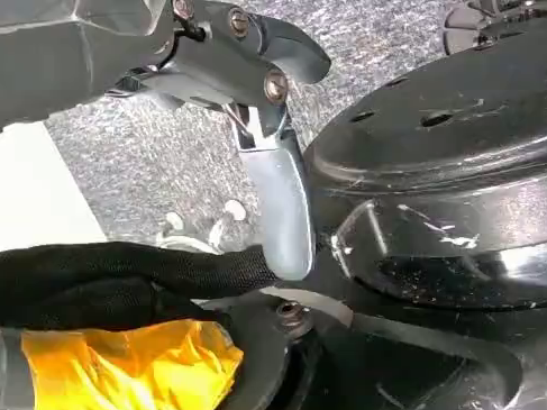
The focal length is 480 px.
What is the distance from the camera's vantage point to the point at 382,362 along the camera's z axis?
0.393 feet

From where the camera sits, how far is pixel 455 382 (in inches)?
4.22

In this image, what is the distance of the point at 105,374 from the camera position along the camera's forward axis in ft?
0.291

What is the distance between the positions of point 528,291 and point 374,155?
47mm

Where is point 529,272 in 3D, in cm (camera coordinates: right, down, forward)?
(5.7, 1.5, 11.0)

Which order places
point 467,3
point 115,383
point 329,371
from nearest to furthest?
point 115,383 → point 329,371 → point 467,3

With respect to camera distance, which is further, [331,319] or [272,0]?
[272,0]

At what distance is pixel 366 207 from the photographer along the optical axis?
0.117 m

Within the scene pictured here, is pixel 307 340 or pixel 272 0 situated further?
pixel 272 0

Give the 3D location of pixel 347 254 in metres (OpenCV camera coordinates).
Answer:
(0.018, 0.012, 0.118)

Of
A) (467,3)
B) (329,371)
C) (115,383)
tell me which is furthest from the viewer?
(467,3)

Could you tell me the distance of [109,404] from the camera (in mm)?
88

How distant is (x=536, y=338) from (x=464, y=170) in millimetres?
39

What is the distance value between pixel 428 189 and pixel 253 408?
0.061 meters

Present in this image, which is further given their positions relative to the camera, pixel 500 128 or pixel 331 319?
pixel 331 319

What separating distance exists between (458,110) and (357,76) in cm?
71.8

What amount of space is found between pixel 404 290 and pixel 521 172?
0.045 meters

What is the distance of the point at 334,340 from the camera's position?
0.133m

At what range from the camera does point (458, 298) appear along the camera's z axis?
12.1 centimetres

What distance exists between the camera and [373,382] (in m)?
0.115

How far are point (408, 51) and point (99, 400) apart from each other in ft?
2.480

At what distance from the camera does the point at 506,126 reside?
0.108 meters

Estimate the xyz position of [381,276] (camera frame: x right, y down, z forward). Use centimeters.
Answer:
(2.9, 2.0, 13.4)
